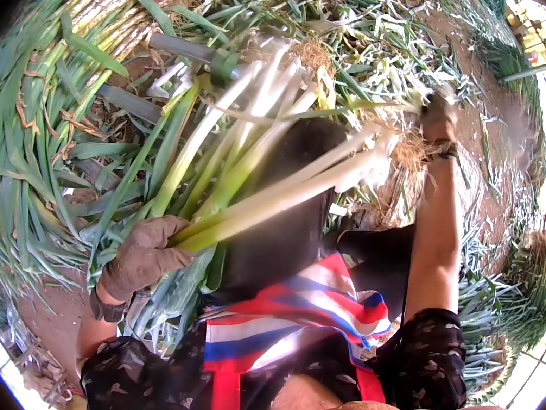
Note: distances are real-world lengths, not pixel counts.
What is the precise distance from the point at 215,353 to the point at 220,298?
0.530 feet

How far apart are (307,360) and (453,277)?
9.35 inches

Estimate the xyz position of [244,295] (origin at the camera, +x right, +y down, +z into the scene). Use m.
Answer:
(-0.048, 0.151, 0.336)

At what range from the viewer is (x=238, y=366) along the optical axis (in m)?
0.17

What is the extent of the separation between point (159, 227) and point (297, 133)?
27.8cm

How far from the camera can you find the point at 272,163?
37.2 centimetres

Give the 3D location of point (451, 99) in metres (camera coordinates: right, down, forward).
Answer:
(1.048, -0.616, 0.829)

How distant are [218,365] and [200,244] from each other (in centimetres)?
13.8

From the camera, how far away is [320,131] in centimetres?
38.8

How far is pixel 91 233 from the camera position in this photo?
36.7 cm

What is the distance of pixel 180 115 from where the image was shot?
0.38 metres

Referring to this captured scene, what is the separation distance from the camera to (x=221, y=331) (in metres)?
0.23

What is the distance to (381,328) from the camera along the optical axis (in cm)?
33.6

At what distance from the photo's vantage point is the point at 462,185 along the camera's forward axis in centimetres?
89.0

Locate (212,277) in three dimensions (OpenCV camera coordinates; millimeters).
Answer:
(-105, 124, 346)

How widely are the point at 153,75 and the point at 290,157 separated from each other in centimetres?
73.3

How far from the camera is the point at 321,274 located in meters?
0.38
